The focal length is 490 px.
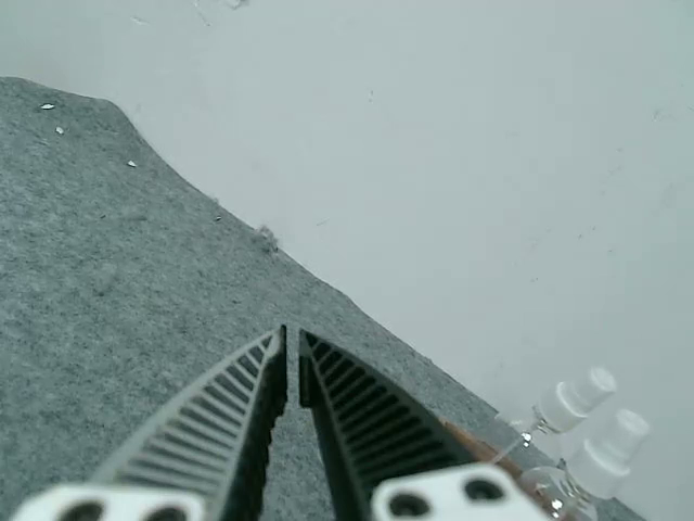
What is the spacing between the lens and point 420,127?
507mm

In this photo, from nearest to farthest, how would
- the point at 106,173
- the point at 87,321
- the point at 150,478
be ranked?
the point at 150,478 → the point at 87,321 → the point at 106,173

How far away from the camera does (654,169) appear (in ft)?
1.483

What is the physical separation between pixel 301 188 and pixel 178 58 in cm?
20.7

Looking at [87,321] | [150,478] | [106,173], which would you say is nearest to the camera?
[150,478]

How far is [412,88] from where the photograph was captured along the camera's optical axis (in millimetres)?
499

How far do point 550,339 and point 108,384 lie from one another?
0.434 m

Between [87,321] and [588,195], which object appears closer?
[87,321]

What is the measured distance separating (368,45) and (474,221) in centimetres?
21.2

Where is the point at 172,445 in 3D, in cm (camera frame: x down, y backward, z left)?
(3.2, -8.6, 3.0)

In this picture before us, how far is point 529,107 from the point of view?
47.0 cm

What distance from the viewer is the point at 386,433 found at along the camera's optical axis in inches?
3.62

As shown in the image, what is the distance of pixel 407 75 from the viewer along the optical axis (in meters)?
0.497

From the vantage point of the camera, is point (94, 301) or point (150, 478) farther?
point (94, 301)

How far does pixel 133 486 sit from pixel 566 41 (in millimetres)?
497

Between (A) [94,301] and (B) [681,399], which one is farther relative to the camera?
(B) [681,399]

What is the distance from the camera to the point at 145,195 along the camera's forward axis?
1.494 feet

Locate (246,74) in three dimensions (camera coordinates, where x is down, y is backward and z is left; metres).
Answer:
(-0.212, -0.549, 0.109)

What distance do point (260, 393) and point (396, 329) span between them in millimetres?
483

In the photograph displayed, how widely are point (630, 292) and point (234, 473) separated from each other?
50.6 centimetres

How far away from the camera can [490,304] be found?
537 millimetres

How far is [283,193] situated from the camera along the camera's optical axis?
577 mm

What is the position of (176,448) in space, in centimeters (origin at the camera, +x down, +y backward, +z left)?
(3.2, -8.5, 2.9)
